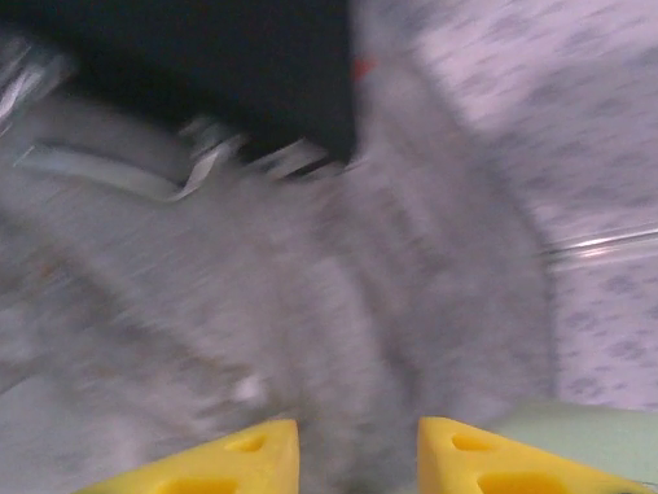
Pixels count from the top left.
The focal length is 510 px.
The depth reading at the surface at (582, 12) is 53 centimeters.
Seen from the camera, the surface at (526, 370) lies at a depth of 68 centimeters.
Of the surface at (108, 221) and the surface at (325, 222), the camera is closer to the surface at (108, 221).
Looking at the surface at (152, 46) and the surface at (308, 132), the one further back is the surface at (308, 132).
